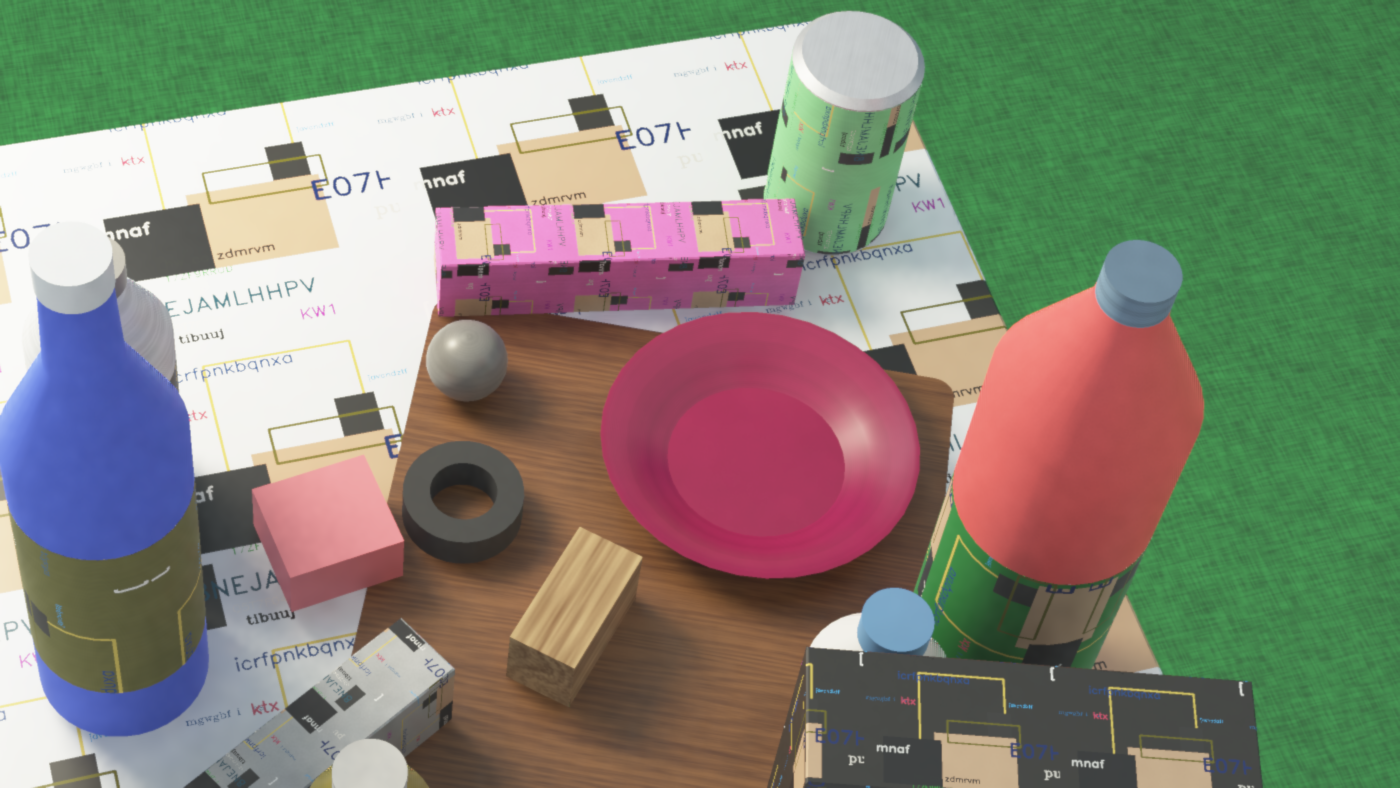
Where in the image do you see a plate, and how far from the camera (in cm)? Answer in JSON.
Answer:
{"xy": [760, 445], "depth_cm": 132.8}

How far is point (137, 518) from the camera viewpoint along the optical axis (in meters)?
1.068

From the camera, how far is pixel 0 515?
4.144 feet

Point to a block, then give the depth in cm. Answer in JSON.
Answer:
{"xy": [328, 532], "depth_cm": 124.1}

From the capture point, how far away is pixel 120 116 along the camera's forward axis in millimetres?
2495

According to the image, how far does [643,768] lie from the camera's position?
4.011ft

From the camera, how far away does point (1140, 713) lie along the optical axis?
1015mm

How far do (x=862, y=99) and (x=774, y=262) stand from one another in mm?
98

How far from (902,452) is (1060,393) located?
10.79 inches

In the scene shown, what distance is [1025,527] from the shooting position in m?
1.095

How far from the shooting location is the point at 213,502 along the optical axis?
1280mm

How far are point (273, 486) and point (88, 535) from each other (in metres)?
0.190

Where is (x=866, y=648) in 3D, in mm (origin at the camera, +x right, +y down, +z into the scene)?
(68, 104, 1098)

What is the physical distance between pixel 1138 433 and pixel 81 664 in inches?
18.07

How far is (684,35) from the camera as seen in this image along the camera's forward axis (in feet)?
8.633

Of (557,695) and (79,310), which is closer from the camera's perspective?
(79,310)

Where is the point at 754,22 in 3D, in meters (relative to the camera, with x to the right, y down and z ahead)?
(0.054, -0.366, 2.651)

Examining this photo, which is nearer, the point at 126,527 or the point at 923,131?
the point at 126,527

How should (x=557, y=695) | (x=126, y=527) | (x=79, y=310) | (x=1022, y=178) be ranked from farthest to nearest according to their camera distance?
1. (x=1022, y=178)
2. (x=557, y=695)
3. (x=126, y=527)
4. (x=79, y=310)
